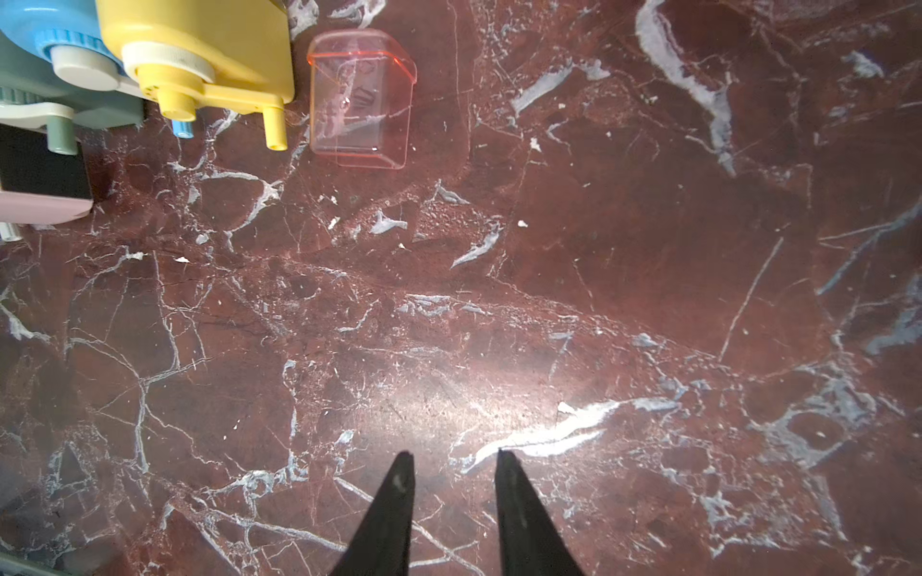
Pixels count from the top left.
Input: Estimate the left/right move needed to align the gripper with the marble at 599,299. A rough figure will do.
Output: right: 3 in
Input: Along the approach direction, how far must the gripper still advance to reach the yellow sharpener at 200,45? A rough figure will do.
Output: 5 in
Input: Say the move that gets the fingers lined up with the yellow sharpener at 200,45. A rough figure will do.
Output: left: 5 in, up: 4 in
